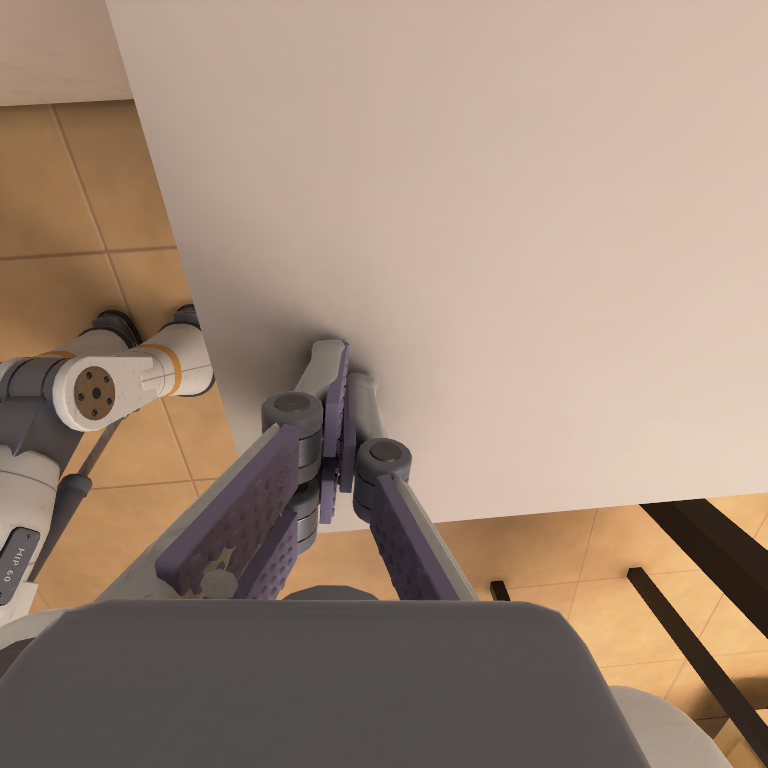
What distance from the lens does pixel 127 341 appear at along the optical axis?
2.428ft

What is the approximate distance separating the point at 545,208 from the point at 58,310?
1.009 metres

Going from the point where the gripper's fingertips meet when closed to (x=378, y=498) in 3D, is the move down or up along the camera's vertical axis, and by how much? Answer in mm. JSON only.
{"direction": "down", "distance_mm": 18}

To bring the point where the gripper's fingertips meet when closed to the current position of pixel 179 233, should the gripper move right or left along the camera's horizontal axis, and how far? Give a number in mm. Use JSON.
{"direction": "left", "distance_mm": 51}

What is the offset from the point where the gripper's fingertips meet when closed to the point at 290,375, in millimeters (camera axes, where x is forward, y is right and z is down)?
(10, -21, -14)

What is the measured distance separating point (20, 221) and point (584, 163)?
3.287 ft

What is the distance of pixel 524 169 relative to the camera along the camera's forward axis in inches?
4.53

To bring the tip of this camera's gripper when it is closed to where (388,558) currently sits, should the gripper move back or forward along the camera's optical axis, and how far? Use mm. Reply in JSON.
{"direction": "back", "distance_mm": 49}

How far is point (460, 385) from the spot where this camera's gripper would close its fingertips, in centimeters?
5.1

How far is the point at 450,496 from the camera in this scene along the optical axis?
17.4 centimetres

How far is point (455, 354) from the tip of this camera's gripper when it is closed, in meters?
0.050

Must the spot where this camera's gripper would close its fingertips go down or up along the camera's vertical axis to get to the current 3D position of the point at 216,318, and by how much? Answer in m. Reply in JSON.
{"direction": "up", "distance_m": 0.034}

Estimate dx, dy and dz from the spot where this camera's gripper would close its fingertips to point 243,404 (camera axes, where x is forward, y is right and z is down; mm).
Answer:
(14, -42, -2)

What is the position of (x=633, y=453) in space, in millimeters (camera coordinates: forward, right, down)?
(169, 118, 33)

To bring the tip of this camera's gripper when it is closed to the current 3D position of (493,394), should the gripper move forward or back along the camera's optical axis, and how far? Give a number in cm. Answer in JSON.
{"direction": "forward", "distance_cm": 1.9}

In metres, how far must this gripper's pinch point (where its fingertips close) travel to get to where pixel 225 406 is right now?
0.051

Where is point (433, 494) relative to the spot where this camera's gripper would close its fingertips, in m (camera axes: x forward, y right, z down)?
(0.041, 0.039, 0.043)

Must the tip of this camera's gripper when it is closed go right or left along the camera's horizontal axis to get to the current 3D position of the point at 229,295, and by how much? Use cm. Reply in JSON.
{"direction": "left", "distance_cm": 3.9}

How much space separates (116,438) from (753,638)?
253.5 cm

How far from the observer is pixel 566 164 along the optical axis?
115mm
